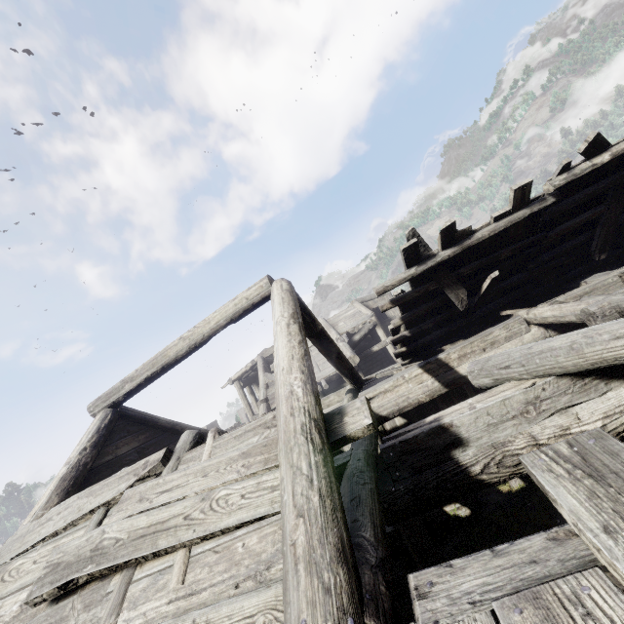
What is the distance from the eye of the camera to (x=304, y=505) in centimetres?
209

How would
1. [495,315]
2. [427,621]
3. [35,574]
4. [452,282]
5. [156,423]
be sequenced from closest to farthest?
[427,621] → [35,574] → [452,282] → [156,423] → [495,315]

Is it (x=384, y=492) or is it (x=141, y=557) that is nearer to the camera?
(x=141, y=557)

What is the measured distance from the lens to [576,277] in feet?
28.5

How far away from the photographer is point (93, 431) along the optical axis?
6168mm

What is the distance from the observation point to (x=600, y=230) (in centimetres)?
729

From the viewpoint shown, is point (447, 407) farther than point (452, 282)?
Yes

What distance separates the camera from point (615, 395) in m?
3.40

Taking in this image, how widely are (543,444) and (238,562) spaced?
3.32 metres

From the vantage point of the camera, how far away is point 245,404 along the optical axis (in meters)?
19.6

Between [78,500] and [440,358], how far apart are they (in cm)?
715

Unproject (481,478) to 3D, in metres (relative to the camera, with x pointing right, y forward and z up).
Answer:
(1.91, 3.53, -1.88)

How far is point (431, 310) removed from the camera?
8.13m

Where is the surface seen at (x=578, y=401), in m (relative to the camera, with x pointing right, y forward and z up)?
(2.97, 3.47, -0.99)

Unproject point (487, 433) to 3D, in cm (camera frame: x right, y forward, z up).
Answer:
(204, 362, -141)

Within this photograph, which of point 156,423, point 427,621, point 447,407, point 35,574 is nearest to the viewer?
point 427,621

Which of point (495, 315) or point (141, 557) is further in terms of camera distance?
point (495, 315)

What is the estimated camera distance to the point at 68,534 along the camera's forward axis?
3637mm

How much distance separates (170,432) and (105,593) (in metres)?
5.72

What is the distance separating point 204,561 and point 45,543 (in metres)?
2.73

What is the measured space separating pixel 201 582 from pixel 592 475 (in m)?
2.67

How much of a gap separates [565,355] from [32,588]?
563cm

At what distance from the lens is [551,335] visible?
724cm
